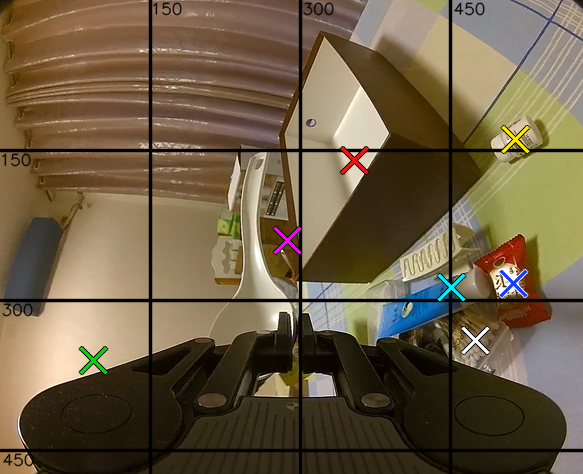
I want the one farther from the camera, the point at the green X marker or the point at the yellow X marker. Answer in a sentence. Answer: From the camera's viewpoint, the farther of the point at the green X marker and the point at the yellow X marker is the point at the green X marker.
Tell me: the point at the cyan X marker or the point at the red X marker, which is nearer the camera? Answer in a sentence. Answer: Depth-wise, of the point at the cyan X marker and the point at the red X marker, the nearer is the point at the cyan X marker.
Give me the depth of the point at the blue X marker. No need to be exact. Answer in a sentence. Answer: The z-distance from the camera to the point at the blue X marker is 15 centimeters.
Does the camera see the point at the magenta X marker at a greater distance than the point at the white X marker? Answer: Yes
